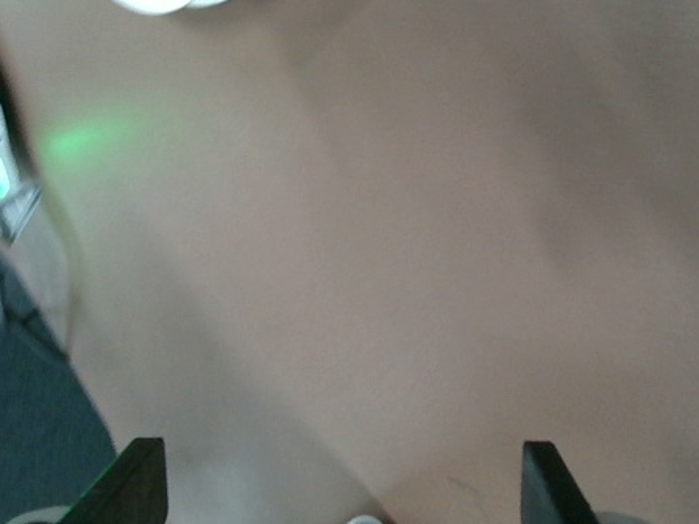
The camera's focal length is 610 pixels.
What's the camera depth reading for the spot at (223, 421) (inches)? 17.5
What's the camera depth reading for the spot at (14, 173) (inches)? 19.2
What's the camera depth reading for the spot at (481, 482) (inches)? 10.9
What's the camera depth reading for the spot at (422, 111) (inches)? 8.3
